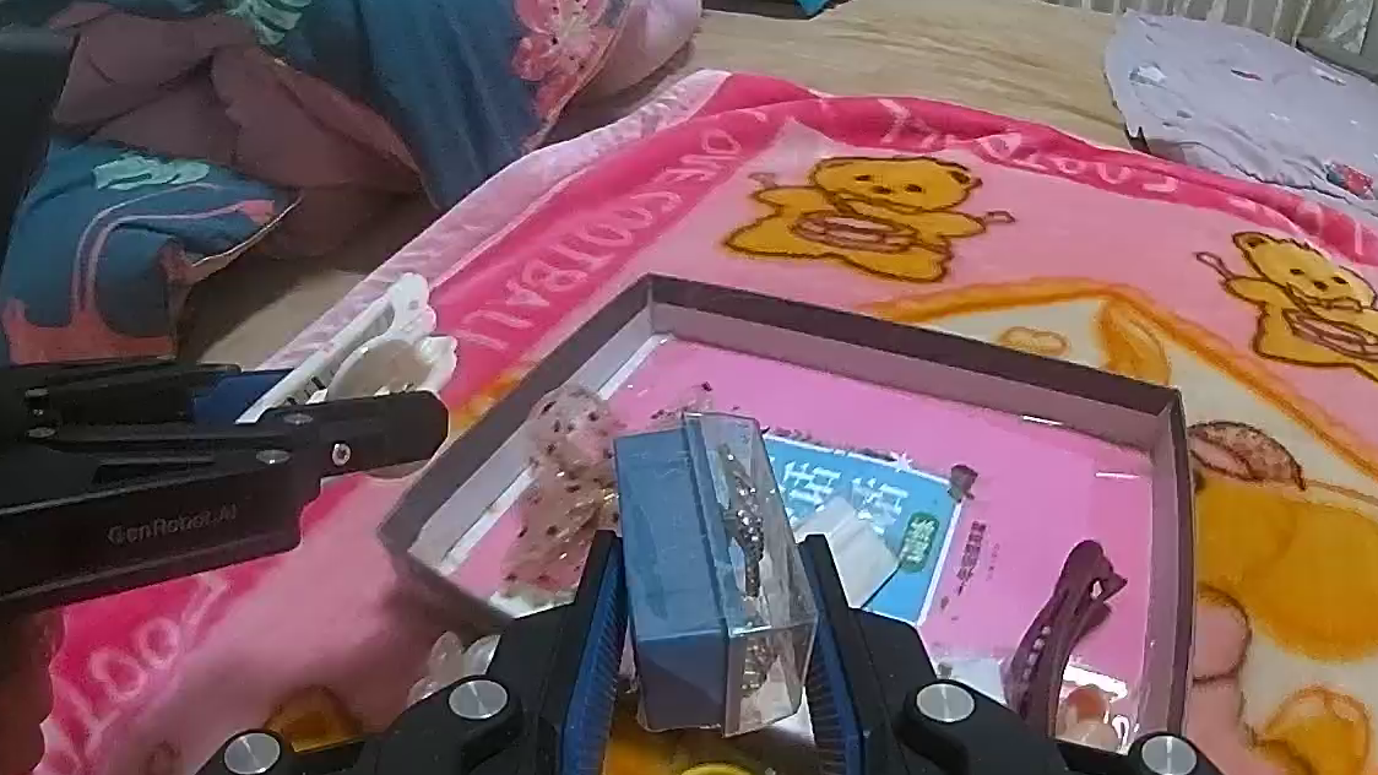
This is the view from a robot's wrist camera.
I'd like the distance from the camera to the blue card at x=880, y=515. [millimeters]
315 millimeters
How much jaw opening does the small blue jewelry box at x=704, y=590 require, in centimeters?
2.5 centimeters
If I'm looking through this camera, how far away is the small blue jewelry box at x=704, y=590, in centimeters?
9.9 centimeters
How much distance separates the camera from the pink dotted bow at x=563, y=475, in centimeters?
31.5 centimeters
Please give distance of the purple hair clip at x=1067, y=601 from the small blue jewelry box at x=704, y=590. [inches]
8.3 inches
